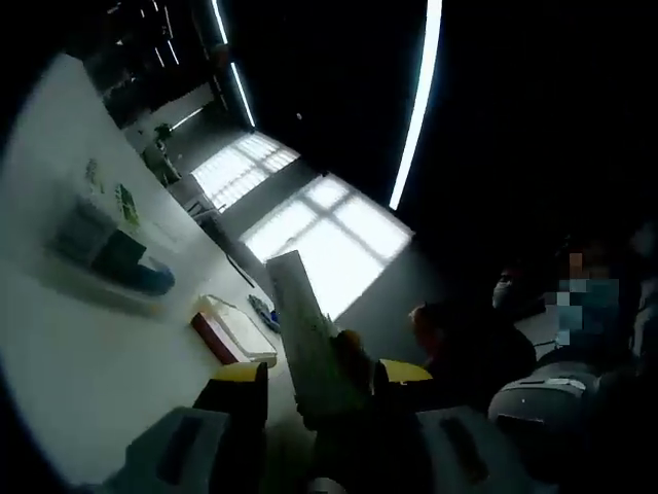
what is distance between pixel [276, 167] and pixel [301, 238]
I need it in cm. Around 168.0cm
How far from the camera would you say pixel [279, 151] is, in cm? Around 388.0cm
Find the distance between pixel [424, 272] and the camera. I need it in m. Around 2.614m
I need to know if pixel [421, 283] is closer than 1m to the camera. No
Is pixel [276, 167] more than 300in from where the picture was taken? No
